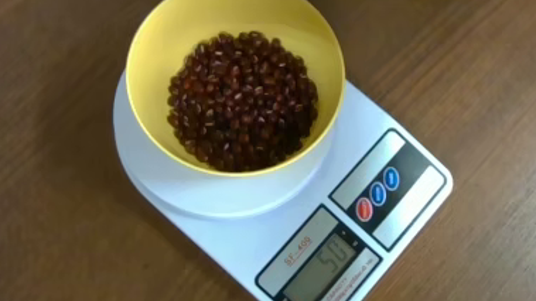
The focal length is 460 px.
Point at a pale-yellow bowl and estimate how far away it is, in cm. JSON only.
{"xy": [231, 3], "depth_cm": 27.9}
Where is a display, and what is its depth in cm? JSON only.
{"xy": [335, 255], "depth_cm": 30.5}
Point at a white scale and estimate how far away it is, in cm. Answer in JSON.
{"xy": [307, 228], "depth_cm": 30.2}
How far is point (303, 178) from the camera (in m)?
0.295
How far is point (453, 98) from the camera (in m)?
0.353
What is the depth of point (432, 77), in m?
0.355
